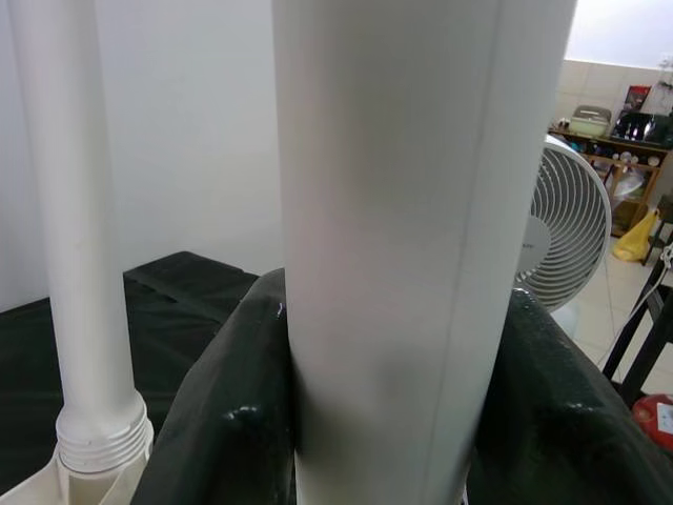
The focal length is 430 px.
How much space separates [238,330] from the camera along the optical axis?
0.204ft

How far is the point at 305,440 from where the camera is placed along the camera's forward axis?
2.66 inches

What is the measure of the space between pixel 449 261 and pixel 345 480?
39 millimetres

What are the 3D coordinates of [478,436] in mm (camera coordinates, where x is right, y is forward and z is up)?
(22, 67, -30)

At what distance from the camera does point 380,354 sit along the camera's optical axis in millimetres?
56

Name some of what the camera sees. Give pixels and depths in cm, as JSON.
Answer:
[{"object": "tube", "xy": [422, 211], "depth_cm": 5.1}]

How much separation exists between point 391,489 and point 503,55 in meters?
0.063

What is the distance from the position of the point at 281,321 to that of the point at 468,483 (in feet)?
0.134

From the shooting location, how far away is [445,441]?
63mm

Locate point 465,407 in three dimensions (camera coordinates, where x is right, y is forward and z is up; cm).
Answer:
(1.8, 6.2, -2.3)

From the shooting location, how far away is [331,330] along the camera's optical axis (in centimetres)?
5.7

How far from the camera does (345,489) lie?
0.219 ft

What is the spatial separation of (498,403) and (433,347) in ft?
0.049

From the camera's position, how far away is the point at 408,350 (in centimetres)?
5.5

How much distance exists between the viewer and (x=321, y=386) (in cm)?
6.1
